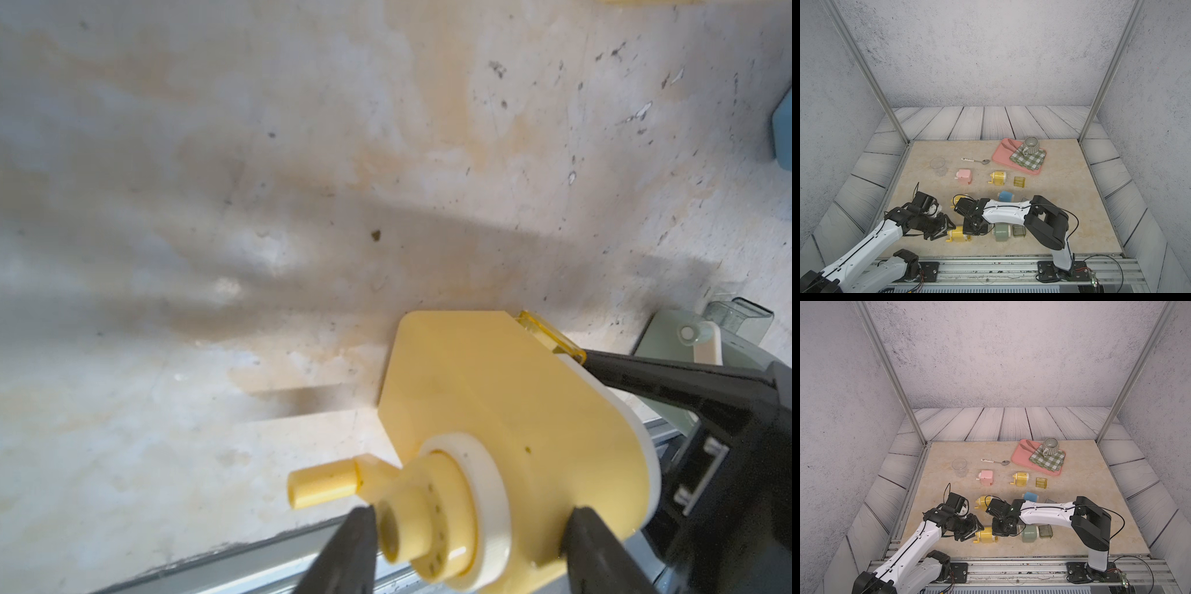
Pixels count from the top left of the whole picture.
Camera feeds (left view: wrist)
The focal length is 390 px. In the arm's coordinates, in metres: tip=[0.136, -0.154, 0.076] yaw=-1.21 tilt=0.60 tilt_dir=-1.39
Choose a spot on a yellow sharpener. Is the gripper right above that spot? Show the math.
Yellow sharpener: at (492, 400)
Spot straight below the gripper: (454, 508)
Gap right in the image ~ 0.021 m
Gap up in the image ~ 0.012 m
Image right, in the arm's axes = (cos(yaw), sin(yaw)) = (cos(-1.21), sin(-1.21)) = (0.353, -0.936)
Image up, in the arm's axes = (-sin(yaw), cos(yaw)) = (0.936, 0.353)
Move = gap right * image right + gap up * image up = 0.021 * (0.353, -0.936) + 0.012 * (0.936, 0.353) = (0.019, -0.015) m
Goal = tip + move = (0.136, -0.154) + (0.019, -0.015) = (0.155, -0.169) m
Distance to move = sqrt(0.019**2 + (-0.015)**2) = 0.024 m
Lined up (within 0.02 m)? 0.024 >= 0.02, so no
